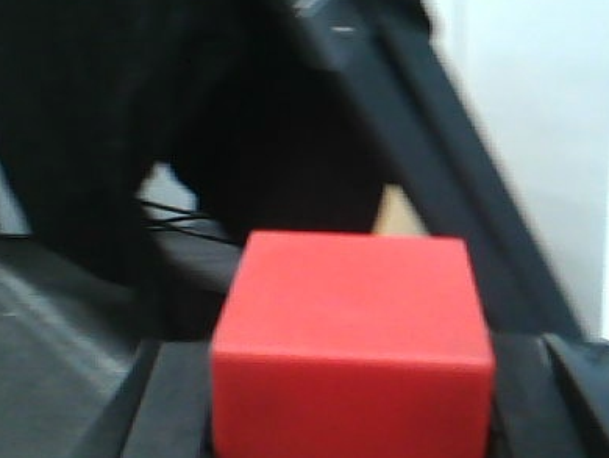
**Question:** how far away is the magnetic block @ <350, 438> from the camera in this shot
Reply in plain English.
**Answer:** The distance between the camera and the magnetic block @ <350, 438> comes out to 8.8 cm.

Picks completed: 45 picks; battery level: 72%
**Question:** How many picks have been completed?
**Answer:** 45 picks

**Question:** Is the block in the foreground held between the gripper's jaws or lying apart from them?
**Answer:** The block appears to be held between the gripper's jaws.

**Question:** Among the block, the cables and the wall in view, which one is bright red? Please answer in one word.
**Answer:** Block

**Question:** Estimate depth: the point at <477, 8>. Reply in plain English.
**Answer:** Seen from the camera, the point at <477, 8> lies at a depth of 130.4 cm.

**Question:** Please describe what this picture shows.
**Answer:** The picture shows a bright red block in the foreground between dark gripper parts, with a blurry dark structure, some thin cables and a pale wall behind it.

